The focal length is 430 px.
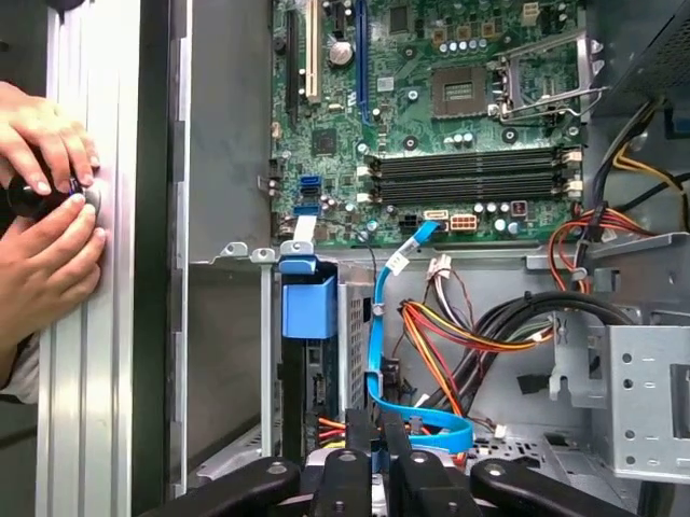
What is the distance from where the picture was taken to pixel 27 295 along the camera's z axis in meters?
0.39

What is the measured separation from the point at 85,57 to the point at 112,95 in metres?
0.06

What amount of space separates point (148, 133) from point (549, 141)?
274 millimetres

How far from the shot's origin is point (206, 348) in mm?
273

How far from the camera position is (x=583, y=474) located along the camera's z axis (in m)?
0.27

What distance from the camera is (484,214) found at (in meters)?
0.32

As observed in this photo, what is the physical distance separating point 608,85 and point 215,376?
12.84 inches

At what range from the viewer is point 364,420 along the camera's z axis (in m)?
0.15

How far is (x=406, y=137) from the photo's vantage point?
1.123 feet

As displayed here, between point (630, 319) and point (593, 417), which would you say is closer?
point (630, 319)

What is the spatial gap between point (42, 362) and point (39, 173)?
0.20 meters

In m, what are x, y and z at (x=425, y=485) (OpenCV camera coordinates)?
(0.018, 0.050, 0.096)

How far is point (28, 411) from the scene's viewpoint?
1.37m

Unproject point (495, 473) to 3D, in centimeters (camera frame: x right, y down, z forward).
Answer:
(3.6, 5.1, 10.2)

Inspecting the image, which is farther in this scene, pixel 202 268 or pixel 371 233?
pixel 371 233

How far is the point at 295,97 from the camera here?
1.186 ft

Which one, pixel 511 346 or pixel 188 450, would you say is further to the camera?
pixel 511 346

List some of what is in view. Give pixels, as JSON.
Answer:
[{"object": "thin blue cable", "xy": [377, 324]}]
